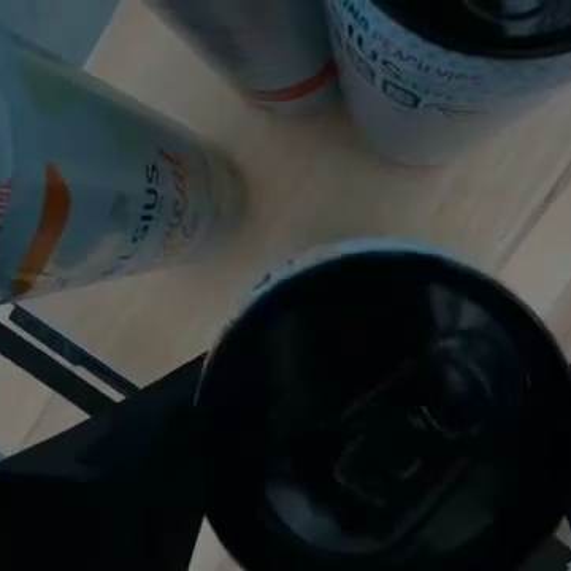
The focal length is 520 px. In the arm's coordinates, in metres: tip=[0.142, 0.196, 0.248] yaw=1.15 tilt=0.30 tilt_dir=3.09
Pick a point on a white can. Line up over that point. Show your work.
White can: pixel (103, 192)
Spot straight below the gripper: (400, 291)
Offset right in the image ≈ -0.058 m
Offset up in the image ≈ 0.039 m
Image right, in the arm's axes = (cos(yaw), sin(yaw)) = (cos(1.15), sin(1.15)) = (0.408, 0.913)
Image up, in the arm's axes = (-sin(yaw), cos(yaw)) = (-0.913, 0.408)
Move = offset right × image right + offset up × image up = -0.058 × (0.408, 0.913) + 0.039 × (-0.913, 0.408) = (-0.059, -0.037) m
Target = tip + move = (0.142, 0.196) + (-0.059, -0.037) = (0.083, 0.159) m
Distance to move = √((-0.059)² + (-0.037)²) = 0.070 m
Already lined up (within 0.02 m)? 0.070 ≥ 0.02, so no
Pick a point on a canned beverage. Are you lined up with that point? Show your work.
Canned beverage: pixel (262, 40)
Spot straight below the gripper: (400, 291)
Offset right in the image ≈ -0.032 m
Offset up in the image ≈ 0.080 m
Image right, in the arm's axes = (cos(yaw), sin(yaw)) = (cos(1.15), sin(1.15)) = (0.408, 0.913)
Image up, in the arm's axes = (-sin(yaw), cos(yaw)) = (-0.913, 0.408)
Move = offset right × image right + offset up × image up = -0.032 × (0.408, 0.913) + 0.080 × (-0.913, 0.408) = (-0.086, 0.003) m
Target = tip + move = (0.142, 0.196) + (-0.086, 0.003) = (0.056, 0.199) m
Distance to move = √((-0.086)² + 0.003²) = 0.086 m
Lined up (within 0.02 m)? 0.086 ≥ 0.02, so no
